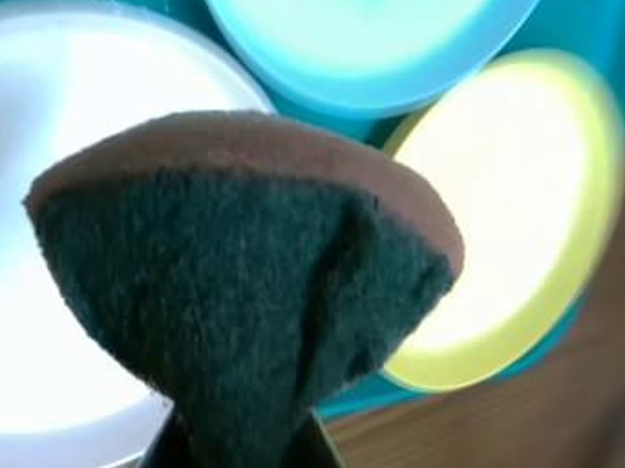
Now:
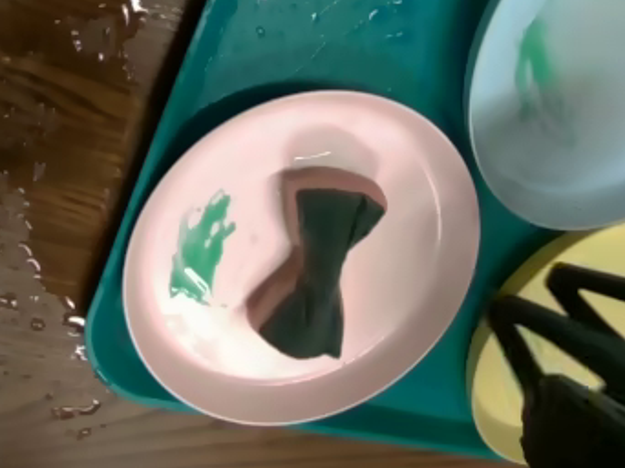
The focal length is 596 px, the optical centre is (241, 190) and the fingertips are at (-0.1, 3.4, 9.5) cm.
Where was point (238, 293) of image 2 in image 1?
[4, 320]
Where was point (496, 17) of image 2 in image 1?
out of view
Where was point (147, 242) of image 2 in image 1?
out of view
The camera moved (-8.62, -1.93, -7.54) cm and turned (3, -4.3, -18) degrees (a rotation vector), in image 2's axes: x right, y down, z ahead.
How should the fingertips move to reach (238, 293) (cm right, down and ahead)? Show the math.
Same point in image 1: (4, 320)
Lens distortion: small
Corrected for the turn = (4, 320) rotated by (-3, 4.3, 18) degrees = (19, 277)
Shift in x = 19 - 238 = -219 px
Pixels from centre = 19 - 241 = -222 px
Depth = (focal length * move right - pixels from centre * move ahead) / shift = (596 * (-8.62) - (-222) * (-7.54)) / (-219) = (-5137.52 - 1673.88) / (-219) = -6811.4 / (-219) = 31.1 cm
Right of the camera = (x - centre x) * depth / focal length = (238 - 241) * 31.1 / 596 = -0.2 cm
Down from the camera = (y - centre y) * depth / focal length = (293 - 190) * 31.1 / 596 = 5.4 cm
Offset = (right, down, depth) - fingertips = (-0.2, 5.4, 31.1) - (-0.1, 3.4, 9.5) = (-0.1, 2.0, 21.6) cm
Is that point where the fingertips would close? no
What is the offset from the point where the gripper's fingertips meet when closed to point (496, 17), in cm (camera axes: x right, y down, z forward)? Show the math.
Same point in image 1: out of view, so can't triangulate
Depth: about 27.1 cm
Right of the camera = (x - centre x) * depth / focal length = (496 - 241) * 27.1 / 596 = 11.6 cm
Down from the camera = (y - centre y) * depth / focal length = (17 - 190) * 27.1 / 596 = -7.9 cm
Offset = (right, down, depth) - fingertips = (11.6, -7.9, 27.1) - (-0.1, 3.4, 9.5) = (11.7, -11.3, 17.6) cm
Is that point where the fingertips would close? no
